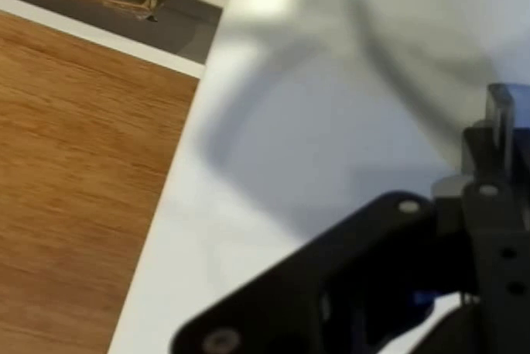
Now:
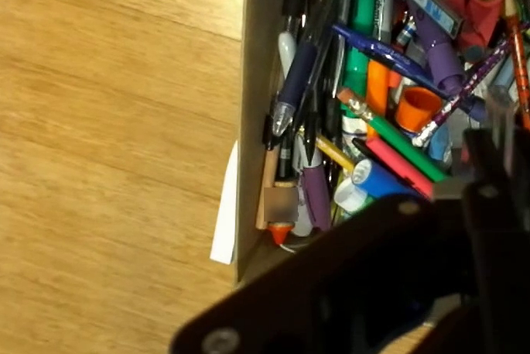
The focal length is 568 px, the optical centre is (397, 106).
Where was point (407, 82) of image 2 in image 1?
out of view
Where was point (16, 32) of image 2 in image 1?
out of view
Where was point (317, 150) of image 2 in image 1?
out of view
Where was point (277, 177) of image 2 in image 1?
out of view
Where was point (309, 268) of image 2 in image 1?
on the gripper
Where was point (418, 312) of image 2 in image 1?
on the gripper
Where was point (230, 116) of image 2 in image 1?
out of view
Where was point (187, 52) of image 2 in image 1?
out of view
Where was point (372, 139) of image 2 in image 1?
out of view
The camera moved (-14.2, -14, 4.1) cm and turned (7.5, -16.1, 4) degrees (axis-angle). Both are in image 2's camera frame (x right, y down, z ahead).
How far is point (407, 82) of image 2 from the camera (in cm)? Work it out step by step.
Match in image 1: out of view, so can't triangulate
Estimated depth ≈ 36.6 cm
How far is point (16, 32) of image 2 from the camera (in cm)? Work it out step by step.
Match in image 1: out of view, so can't triangulate
Estimated depth ≈ 94.9 cm
